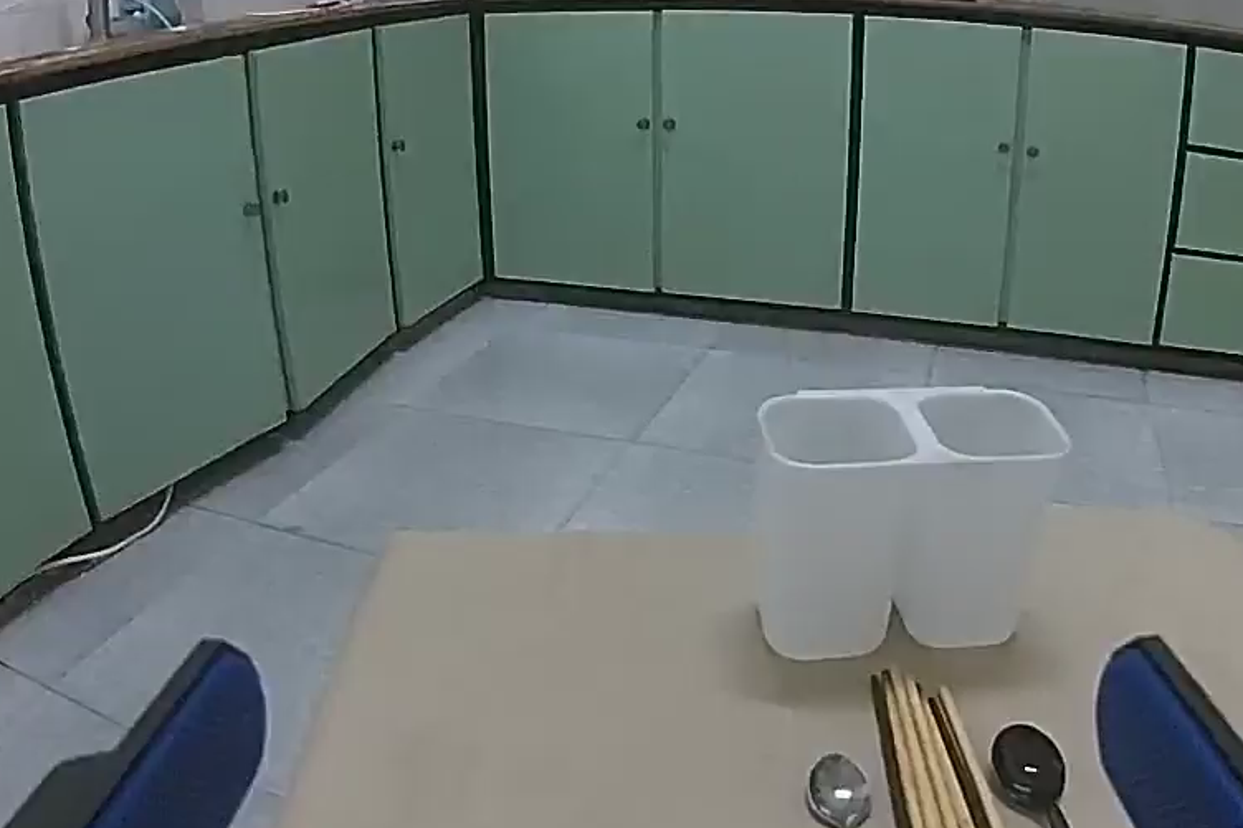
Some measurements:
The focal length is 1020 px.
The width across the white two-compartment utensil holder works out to 0.14 metres.
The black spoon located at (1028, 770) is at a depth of 0.41 metres.
